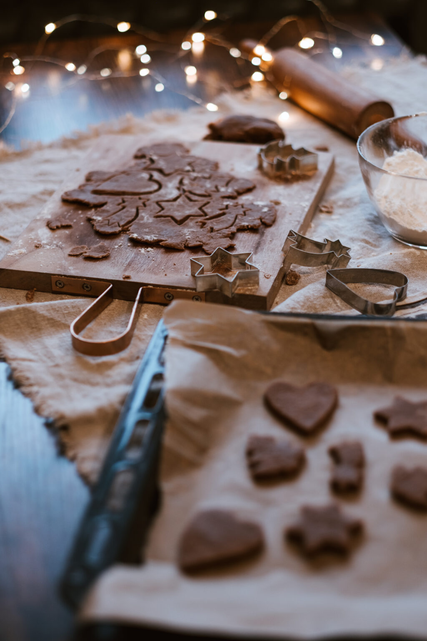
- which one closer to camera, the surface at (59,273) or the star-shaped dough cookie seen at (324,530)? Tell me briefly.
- The star-shaped dough cookie seen at (324,530) is nearer.
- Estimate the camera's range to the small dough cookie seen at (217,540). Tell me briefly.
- It's about 70.4 centimeters away.
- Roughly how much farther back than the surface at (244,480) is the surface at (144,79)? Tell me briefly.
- About 83.9 centimeters further away.
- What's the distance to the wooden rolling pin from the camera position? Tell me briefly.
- 136.4 centimeters, roughly.
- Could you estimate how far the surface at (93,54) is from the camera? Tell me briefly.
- That's 168.1 centimeters.
